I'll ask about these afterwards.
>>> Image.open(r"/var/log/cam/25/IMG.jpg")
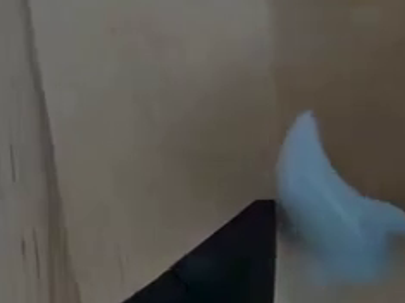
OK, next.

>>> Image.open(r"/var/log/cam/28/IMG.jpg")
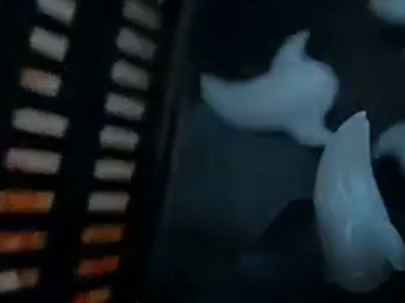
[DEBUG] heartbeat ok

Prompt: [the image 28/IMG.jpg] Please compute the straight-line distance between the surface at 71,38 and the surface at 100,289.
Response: The actual distance between the surface at 71,38 and the surface at 100,289 is close to 5.1 cm.

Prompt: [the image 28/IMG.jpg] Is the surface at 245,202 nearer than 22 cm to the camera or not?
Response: yes

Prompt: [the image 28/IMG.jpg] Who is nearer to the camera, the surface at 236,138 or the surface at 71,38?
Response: The surface at 236,138 and the surface at 71,38 differ in depth, and the closer of them is the surface at 71,38.

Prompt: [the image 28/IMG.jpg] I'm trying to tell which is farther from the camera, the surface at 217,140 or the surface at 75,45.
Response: Between the surface at 217,140 and the surface at 75,45, the greater distance from the camera belongs to the surface at 217,140.

